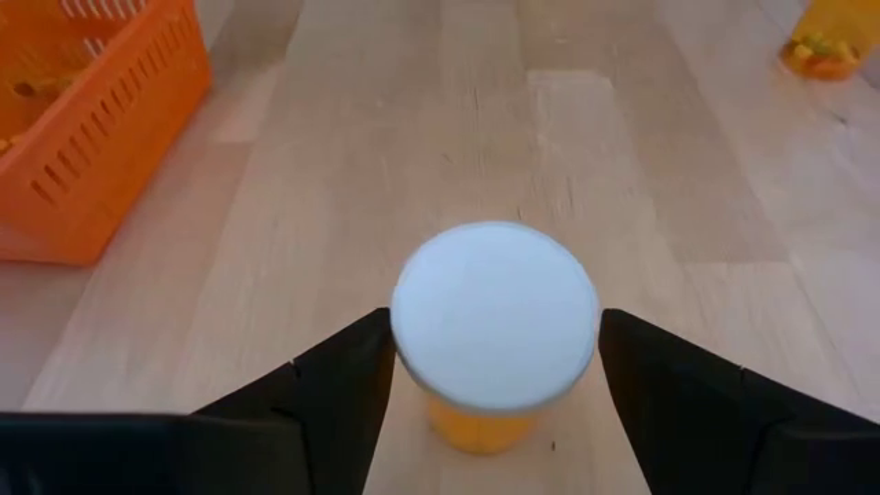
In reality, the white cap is 45 mm wide.
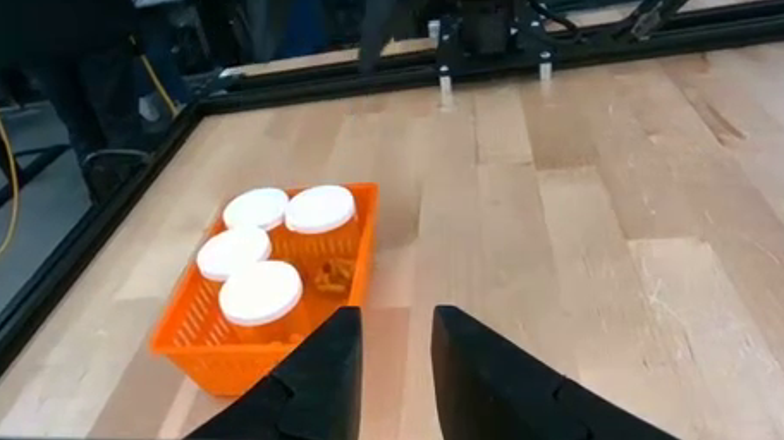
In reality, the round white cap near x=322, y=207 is 44 mm wide.
